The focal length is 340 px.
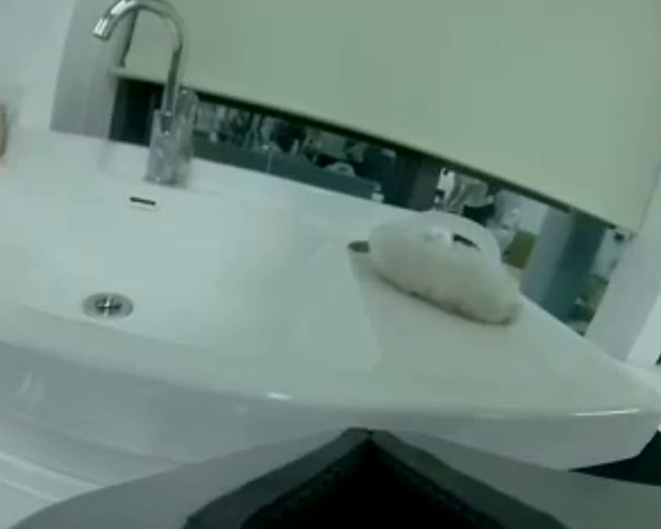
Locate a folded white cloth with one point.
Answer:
(446, 264)

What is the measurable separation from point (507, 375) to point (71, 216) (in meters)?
0.571

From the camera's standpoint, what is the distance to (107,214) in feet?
1.479

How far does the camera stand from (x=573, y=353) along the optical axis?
26.6 cm

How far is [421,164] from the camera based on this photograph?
2.693 ft

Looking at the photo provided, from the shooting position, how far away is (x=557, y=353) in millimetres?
269

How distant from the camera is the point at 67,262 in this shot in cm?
42.8

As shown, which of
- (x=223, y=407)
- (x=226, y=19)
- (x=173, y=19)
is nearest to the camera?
(x=223, y=407)

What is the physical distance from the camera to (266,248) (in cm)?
48.9

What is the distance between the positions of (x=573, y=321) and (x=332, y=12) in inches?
62.86

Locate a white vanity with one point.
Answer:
(201,346)

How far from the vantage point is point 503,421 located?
0.153 meters

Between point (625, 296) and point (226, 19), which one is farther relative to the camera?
point (625, 296)

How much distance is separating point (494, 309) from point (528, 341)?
0.153 feet

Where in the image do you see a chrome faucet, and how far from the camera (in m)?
(169,153), 0.467 m

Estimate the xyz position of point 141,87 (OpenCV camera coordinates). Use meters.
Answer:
(-0.496, -0.458, 0.786)

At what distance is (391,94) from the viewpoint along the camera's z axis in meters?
0.714

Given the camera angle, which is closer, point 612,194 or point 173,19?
point 173,19

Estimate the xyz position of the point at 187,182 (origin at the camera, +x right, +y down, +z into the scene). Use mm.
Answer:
(-234, -133, 536)

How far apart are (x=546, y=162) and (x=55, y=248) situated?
1057 millimetres
